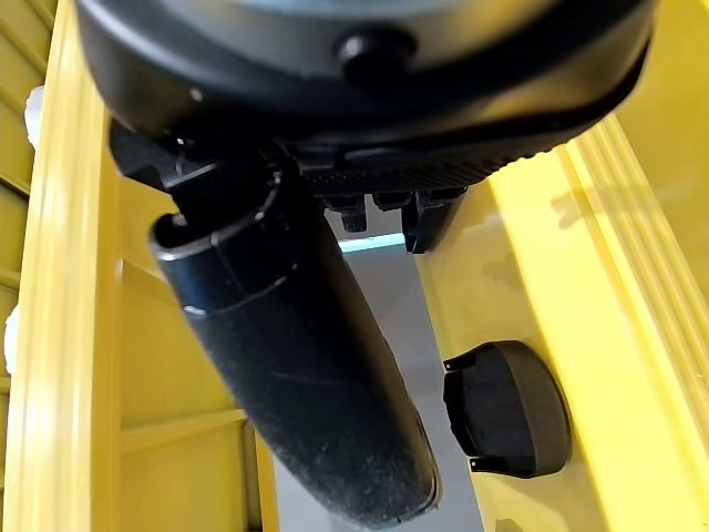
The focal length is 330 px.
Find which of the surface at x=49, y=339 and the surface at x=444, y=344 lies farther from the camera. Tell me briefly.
The surface at x=444, y=344, I'd say.

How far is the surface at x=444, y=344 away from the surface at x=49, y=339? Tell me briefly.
Roughly 53.9 centimeters in a straight line.

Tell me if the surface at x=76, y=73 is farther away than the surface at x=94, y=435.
yep

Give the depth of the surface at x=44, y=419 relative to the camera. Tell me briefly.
That's 20.2 centimeters.

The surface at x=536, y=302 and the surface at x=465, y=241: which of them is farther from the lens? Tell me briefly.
That's the surface at x=465, y=241.

